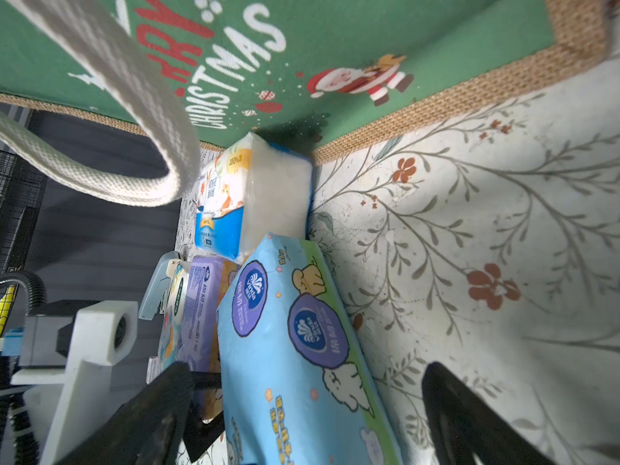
proximity winner point (x=481, y=279) vs point (x=161, y=289)	point (x=481, y=279)
depth difference (point (x=353, y=413) farther than point (x=527, y=344)) (cm)	2.7
point (x=513, y=407) camera range (cm)	10.3
depth at point (x=359, y=105) (cm)	17.5
